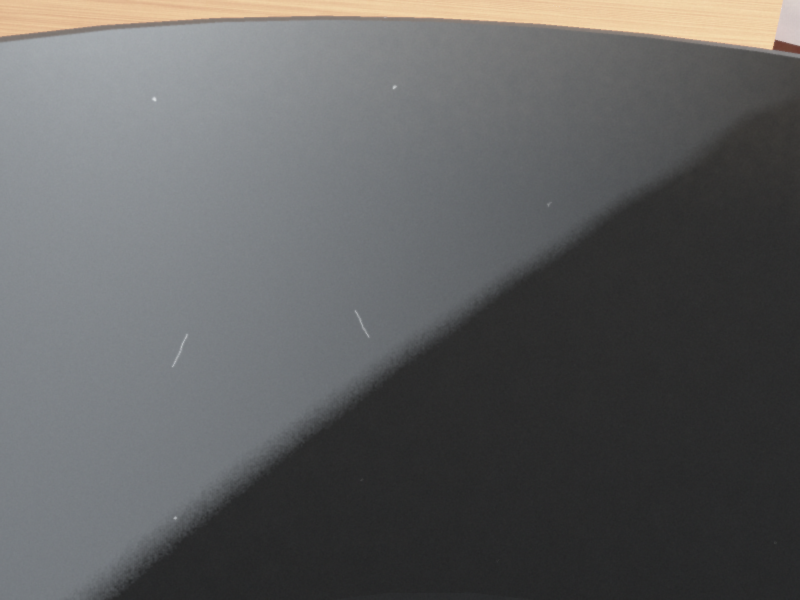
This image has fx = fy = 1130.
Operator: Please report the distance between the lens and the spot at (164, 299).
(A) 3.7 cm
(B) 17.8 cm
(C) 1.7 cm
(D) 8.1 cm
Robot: B
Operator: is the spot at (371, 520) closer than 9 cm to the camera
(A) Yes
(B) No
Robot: B
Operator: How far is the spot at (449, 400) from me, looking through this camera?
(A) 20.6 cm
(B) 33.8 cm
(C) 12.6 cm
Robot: A
